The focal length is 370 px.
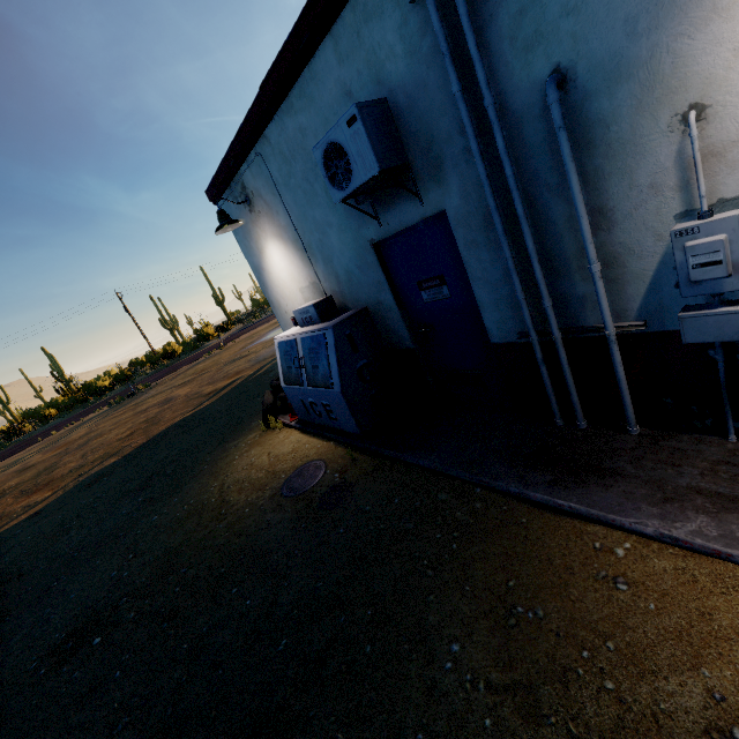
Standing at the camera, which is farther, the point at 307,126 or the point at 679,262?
the point at 307,126

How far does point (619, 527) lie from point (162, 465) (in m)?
8.90

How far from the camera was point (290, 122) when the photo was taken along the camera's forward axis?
4273 millimetres

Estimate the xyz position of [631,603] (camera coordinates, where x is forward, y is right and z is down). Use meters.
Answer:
(2.00, 1.41, 1.26)

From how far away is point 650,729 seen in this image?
1564mm

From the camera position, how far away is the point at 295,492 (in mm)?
4664

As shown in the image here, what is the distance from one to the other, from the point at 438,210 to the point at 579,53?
1431 mm

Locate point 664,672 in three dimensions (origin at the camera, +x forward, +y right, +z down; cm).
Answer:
(169, 135, 139)

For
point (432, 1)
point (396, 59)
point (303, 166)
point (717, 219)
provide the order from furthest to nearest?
point (303, 166)
point (396, 59)
point (432, 1)
point (717, 219)

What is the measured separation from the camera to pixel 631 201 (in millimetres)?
2346

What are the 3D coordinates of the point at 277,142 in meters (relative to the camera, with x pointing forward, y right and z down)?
(4.62, -1.15, -2.84)

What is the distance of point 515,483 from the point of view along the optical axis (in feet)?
9.91

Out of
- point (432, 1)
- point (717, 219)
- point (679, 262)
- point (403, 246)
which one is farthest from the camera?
point (403, 246)

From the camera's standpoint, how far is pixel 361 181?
11.0 feet

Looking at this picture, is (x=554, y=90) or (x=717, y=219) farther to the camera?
(x=554, y=90)

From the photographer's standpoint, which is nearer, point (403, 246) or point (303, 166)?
point (403, 246)

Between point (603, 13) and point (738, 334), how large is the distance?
196 centimetres

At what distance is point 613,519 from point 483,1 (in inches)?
136

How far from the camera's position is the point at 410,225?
3.74m

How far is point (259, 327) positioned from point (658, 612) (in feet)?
103

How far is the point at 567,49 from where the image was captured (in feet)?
7.23

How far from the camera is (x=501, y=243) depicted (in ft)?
9.78

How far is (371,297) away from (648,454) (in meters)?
3.30
